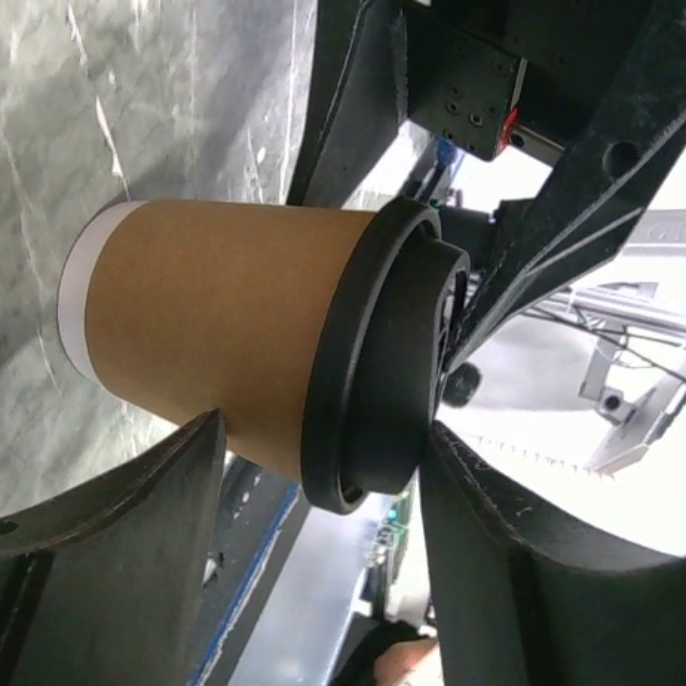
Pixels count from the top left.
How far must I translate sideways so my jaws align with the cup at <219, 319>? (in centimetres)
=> 2.3 cm left
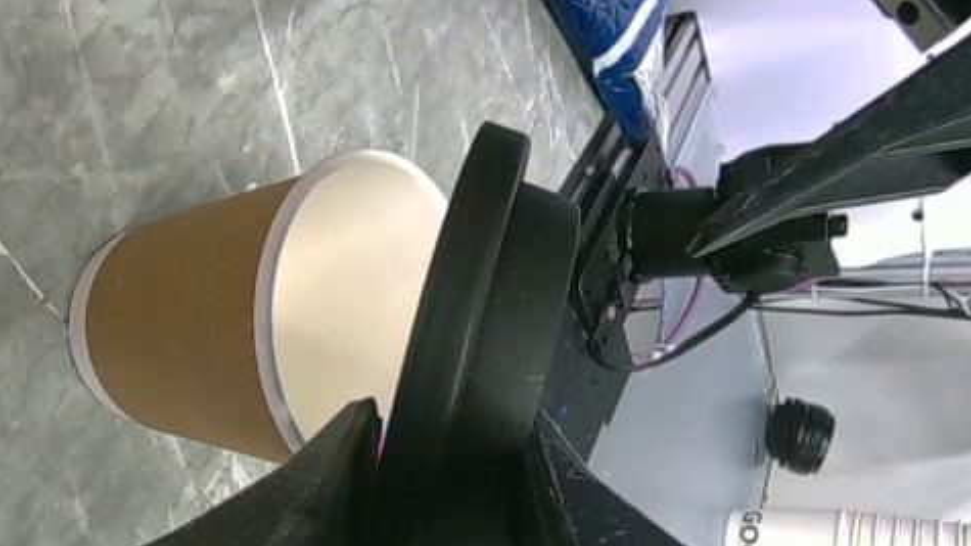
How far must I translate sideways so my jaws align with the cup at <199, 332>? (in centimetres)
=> 6.1 cm left
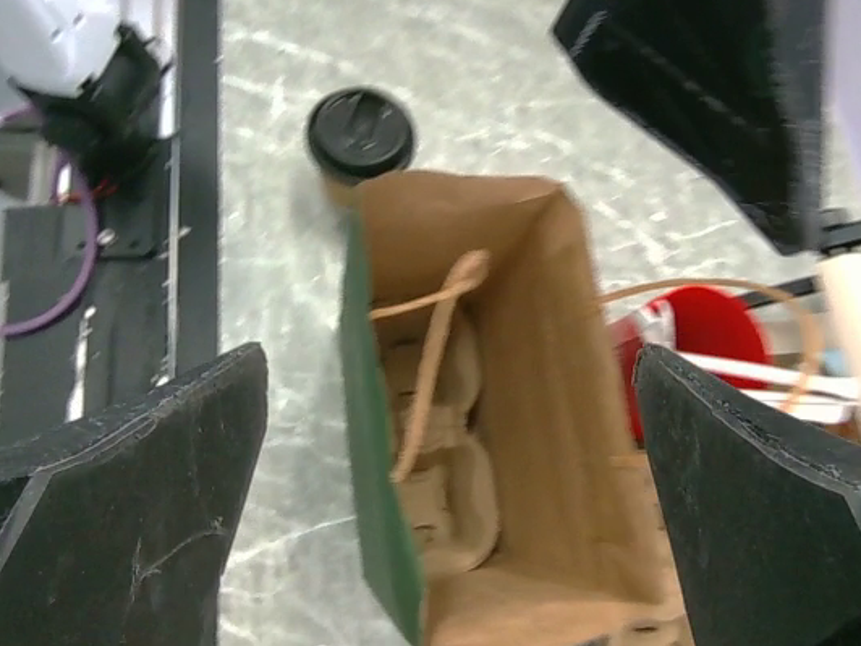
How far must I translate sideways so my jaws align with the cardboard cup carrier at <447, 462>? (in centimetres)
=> 1.8 cm left
